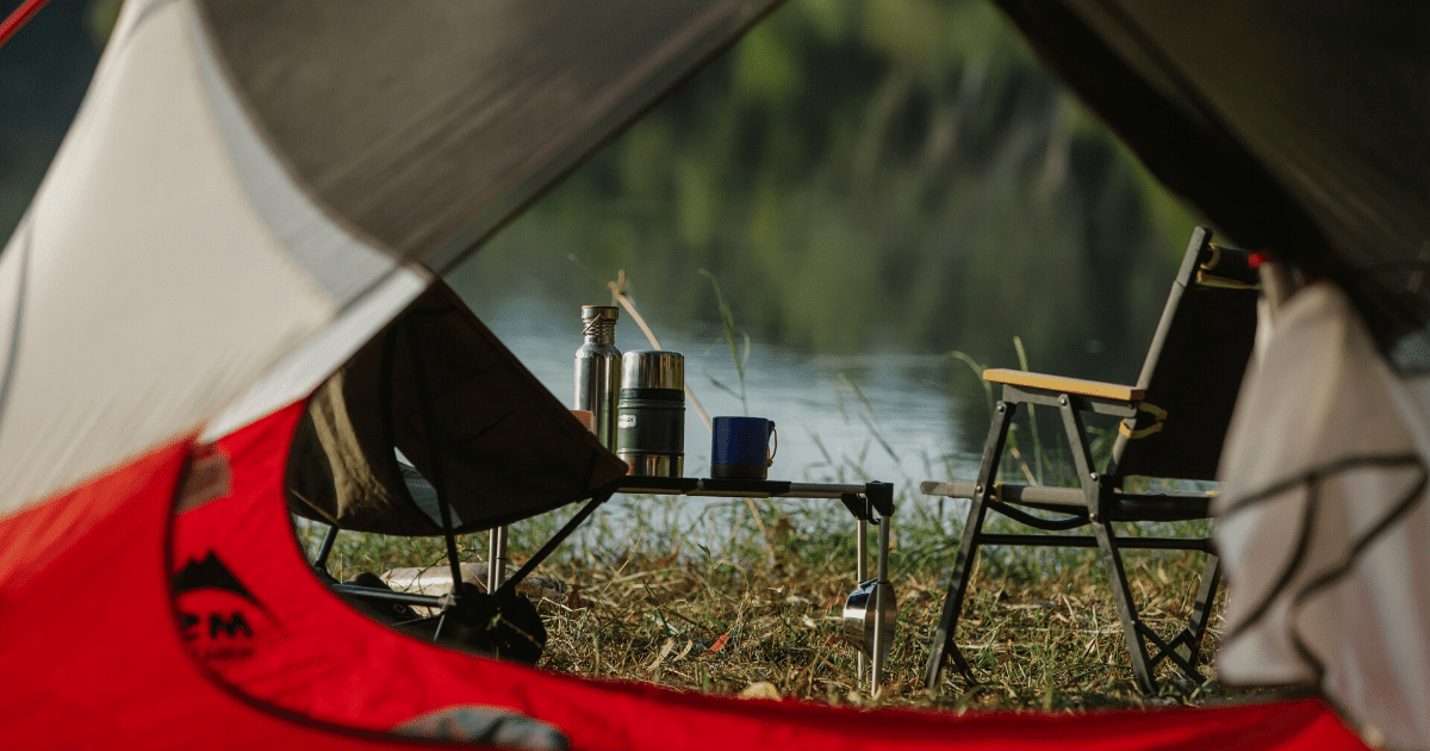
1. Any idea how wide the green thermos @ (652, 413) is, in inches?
About 3.5 inches, judging by the image.
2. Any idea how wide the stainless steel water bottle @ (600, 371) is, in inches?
About 2.4 inches, judging by the image.
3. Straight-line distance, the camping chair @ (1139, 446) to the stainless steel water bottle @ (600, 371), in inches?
roughly 29.3 inches
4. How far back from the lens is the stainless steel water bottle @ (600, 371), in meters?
2.300 meters.
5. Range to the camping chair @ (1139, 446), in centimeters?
It's roughly 216.2 centimeters from the lens.
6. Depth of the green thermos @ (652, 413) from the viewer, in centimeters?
Looks like 218.6 centimeters.
